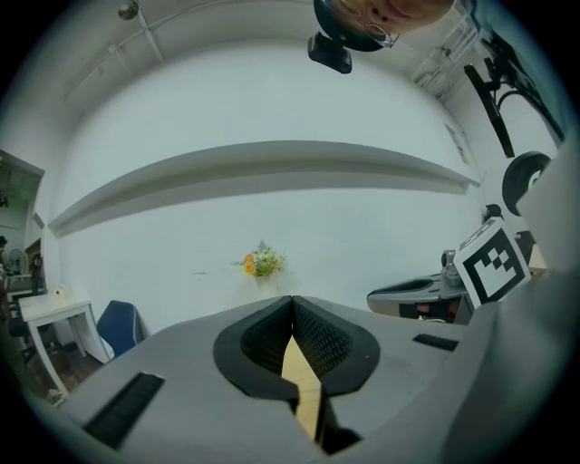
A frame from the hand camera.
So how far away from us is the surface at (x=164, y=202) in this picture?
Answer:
59.5 centimeters.
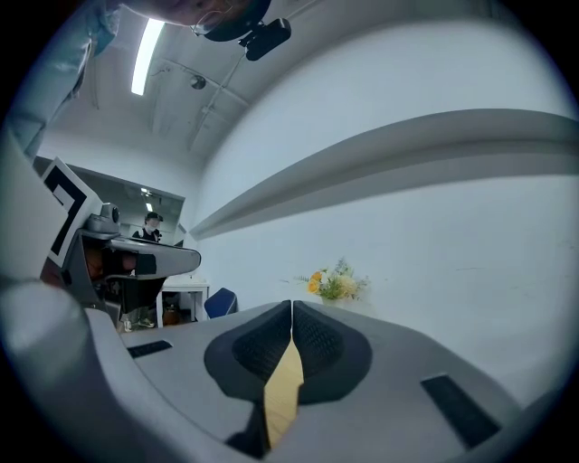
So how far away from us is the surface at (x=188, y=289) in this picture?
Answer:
133.6 centimeters.
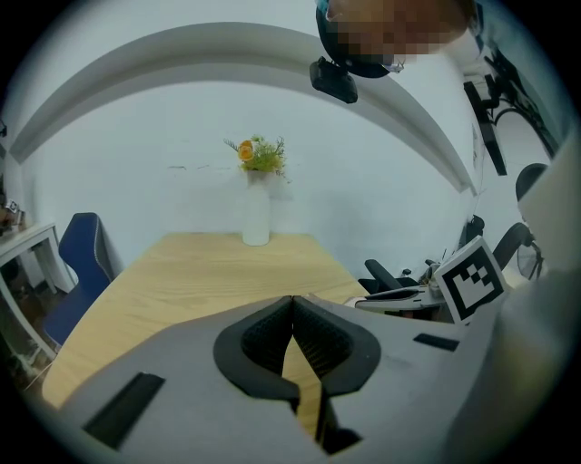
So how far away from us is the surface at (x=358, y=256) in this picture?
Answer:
80.4 centimeters.
